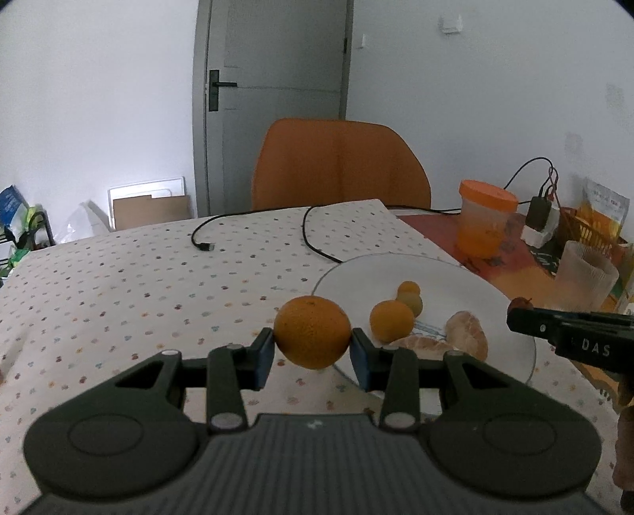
### I'm about to grab the brownish round fruit @ (311, 328). How wide is it?
1.5 in

### Give me the direct distance from the brown fruit @ (410, 287) to the white plate @ (364, 281).
1.9 in

